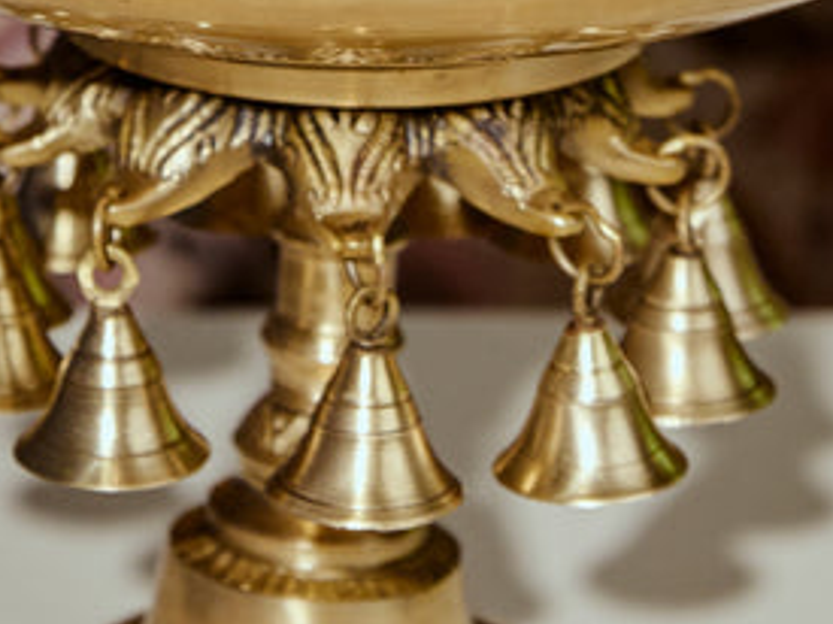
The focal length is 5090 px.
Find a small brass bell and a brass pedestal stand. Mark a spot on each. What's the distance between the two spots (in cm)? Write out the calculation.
Small brass bell: at (110, 410), depth ≈ 95.5 cm
Brass pedestal stand: at (325, 528), depth ≈ 101.2 cm
Difference in the image plane ≈ 5.1 cm
Depth difference = 101.2 - 95.5 = 5.7 cm
Total distance = √(difference in the image plane² + depth difference²) = √(5.1² + 5.7²) = 7.6 cm
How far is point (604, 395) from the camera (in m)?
0.949
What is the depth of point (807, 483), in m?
1.180
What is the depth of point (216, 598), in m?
1.010
